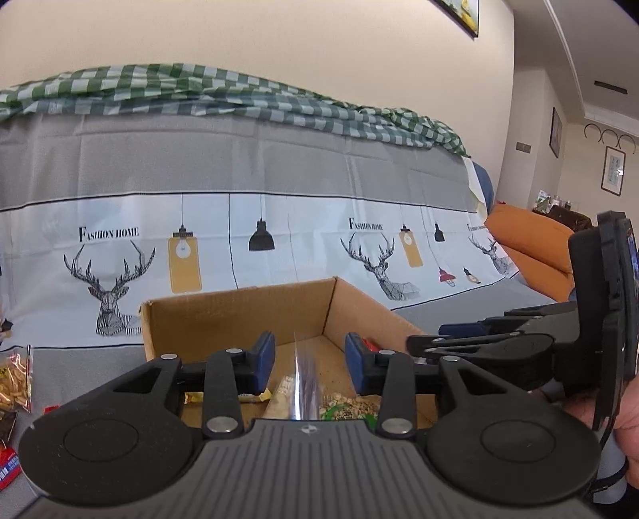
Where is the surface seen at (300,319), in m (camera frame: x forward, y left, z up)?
(0.434, 0.016, -0.078)

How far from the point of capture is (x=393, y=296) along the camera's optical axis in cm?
70.9

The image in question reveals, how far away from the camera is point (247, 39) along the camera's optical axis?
2.095 ft

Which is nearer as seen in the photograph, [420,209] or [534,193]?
[420,209]

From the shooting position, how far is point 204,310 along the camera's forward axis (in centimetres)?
33.7

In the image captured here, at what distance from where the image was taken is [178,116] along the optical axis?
0.501 metres

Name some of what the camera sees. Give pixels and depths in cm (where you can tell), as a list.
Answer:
- deer-print cover [280, 239]: 64.8 cm
- orange cushion [535, 243]: 98.1 cm
- open cardboard box [240, 319]: 37.4 cm
- silver foil packet [302, 383]
- green checked cloth [240, 96]: 56.2 cm

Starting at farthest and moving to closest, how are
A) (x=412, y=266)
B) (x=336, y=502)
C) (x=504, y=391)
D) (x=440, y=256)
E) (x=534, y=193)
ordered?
1. (x=534, y=193)
2. (x=440, y=256)
3. (x=412, y=266)
4. (x=504, y=391)
5. (x=336, y=502)

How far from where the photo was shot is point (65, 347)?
1.077 feet

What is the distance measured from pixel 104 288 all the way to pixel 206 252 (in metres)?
0.219

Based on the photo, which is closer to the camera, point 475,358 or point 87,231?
point 475,358

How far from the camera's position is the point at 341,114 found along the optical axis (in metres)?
0.720

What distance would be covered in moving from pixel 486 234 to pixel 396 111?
2.033 feet

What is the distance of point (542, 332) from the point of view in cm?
14.7

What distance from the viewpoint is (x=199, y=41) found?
57.7 cm

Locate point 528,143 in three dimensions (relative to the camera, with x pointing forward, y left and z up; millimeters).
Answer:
(2215, -2196, 1243)

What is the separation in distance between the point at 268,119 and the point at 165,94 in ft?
0.796

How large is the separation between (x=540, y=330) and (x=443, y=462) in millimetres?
166
